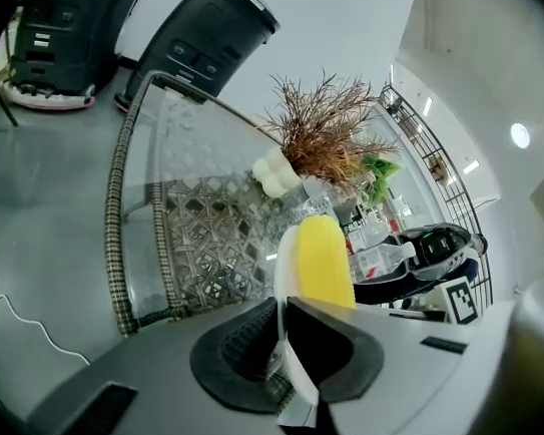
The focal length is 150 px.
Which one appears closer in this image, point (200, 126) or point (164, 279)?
point (164, 279)

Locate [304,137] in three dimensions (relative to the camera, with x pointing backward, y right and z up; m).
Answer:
(-0.229, 0.051, 0.131)

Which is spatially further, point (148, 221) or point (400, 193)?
point (400, 193)

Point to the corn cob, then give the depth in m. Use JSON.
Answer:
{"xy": [323, 263], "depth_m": 0.126}

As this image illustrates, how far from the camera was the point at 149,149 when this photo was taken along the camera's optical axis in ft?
0.531

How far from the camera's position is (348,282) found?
12.4 cm

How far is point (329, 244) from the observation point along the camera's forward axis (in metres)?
0.133

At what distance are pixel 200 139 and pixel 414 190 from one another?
5.061m

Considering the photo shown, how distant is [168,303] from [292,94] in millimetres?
317

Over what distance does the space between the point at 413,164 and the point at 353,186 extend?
4983 mm

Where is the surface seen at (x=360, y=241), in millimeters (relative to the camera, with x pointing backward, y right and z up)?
(-383, 248, -65)

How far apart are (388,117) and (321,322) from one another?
5.857m

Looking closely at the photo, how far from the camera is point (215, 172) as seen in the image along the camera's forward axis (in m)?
0.249

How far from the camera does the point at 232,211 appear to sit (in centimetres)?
24.4

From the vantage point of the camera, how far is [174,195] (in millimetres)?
175

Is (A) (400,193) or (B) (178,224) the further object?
(A) (400,193)

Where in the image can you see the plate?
(285,271)

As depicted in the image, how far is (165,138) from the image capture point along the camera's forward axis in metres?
0.190

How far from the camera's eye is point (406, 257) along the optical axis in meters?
0.253
